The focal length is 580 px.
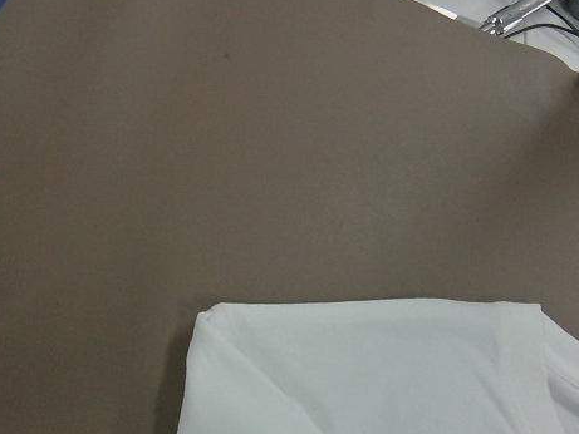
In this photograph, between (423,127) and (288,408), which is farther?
(423,127)

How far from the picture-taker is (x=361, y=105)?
0.353m

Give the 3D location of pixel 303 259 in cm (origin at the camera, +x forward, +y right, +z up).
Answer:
(28.9, 0.7, -2.1)

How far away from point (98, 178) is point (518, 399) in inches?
9.10

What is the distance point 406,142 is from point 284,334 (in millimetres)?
148

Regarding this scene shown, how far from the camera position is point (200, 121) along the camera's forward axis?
1.003ft

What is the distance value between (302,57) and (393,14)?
89mm

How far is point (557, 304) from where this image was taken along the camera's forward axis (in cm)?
33.3

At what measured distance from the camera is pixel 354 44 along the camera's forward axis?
377mm

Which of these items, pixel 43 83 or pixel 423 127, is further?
pixel 423 127

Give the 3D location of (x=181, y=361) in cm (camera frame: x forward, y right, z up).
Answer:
(24.3, -4.6, -6.2)

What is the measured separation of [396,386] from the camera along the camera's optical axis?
273 millimetres

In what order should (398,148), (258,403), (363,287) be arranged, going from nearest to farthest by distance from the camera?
(258,403)
(363,287)
(398,148)

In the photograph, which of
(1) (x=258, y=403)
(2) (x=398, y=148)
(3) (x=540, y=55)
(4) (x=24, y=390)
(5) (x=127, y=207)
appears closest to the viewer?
(4) (x=24, y=390)

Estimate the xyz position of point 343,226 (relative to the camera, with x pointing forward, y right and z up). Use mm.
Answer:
(307, 28, -5)

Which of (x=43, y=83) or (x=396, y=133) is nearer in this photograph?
(x=43, y=83)

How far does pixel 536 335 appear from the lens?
1.043 ft

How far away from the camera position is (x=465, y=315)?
1.008 feet

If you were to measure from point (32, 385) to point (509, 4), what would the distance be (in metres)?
0.623

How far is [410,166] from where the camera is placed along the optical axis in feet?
1.127

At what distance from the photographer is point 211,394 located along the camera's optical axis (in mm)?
240

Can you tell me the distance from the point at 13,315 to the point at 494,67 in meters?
0.343

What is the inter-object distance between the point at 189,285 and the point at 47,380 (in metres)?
0.072
